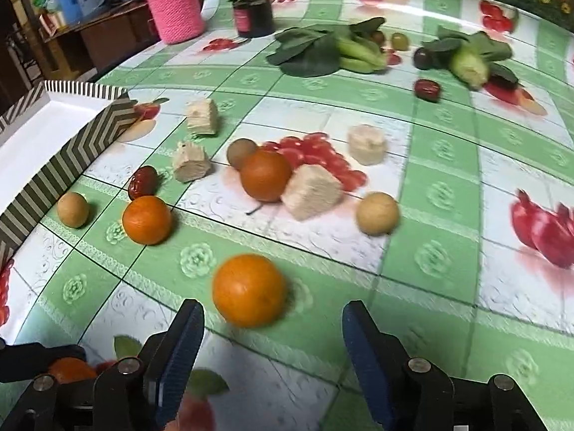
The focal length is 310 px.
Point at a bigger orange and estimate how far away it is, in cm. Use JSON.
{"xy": [248, 290], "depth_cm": 12.5}
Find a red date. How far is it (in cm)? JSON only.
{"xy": [143, 181], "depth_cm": 19.5}
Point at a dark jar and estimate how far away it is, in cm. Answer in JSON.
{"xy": [252, 13], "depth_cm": 34.7}
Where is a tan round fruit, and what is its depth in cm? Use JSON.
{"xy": [73, 208], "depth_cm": 18.6}
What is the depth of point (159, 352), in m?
0.08
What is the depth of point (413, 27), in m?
0.35
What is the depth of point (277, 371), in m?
0.13
